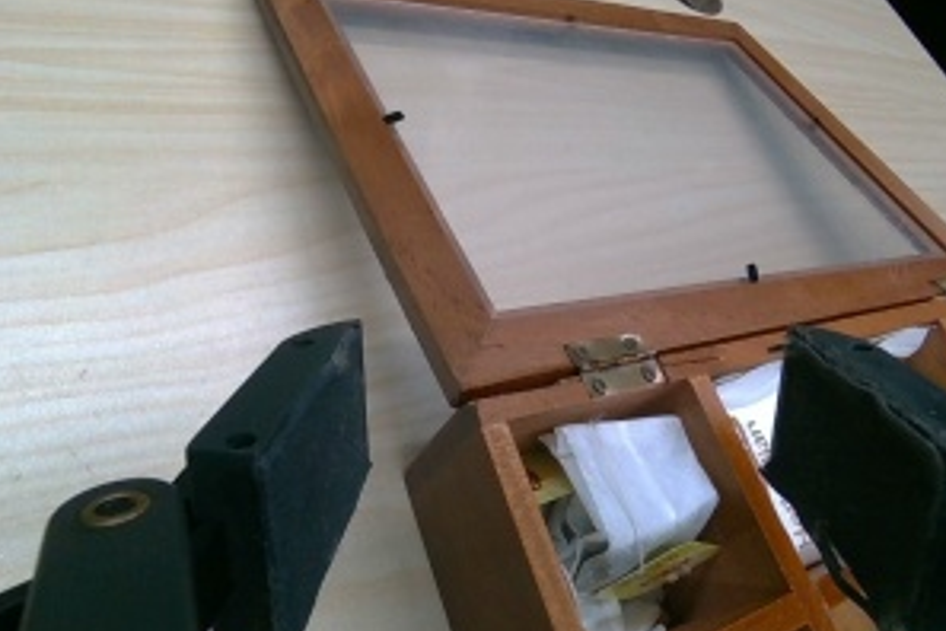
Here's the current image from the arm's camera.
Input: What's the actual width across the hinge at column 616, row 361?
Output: Roughly 1.3 centimeters.
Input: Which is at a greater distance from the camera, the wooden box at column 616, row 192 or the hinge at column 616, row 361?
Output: The wooden box.
